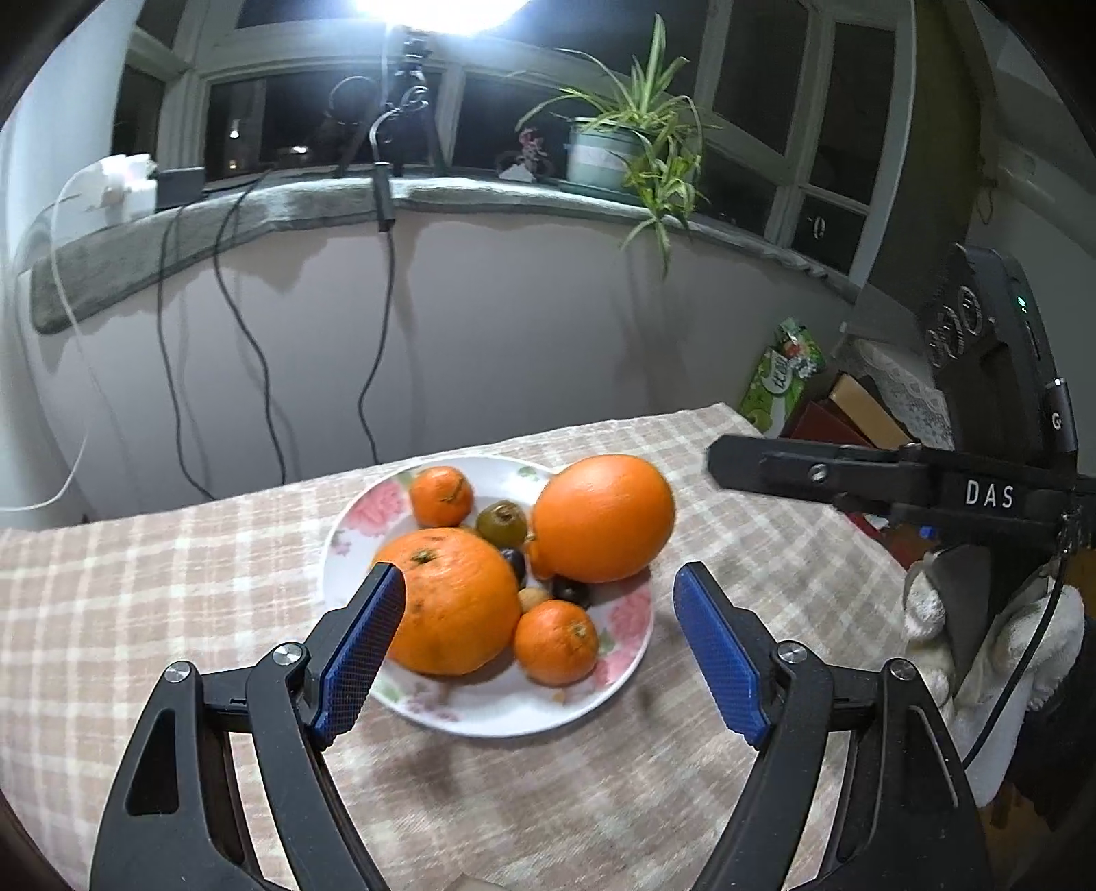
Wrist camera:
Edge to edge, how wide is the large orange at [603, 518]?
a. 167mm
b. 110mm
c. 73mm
c.
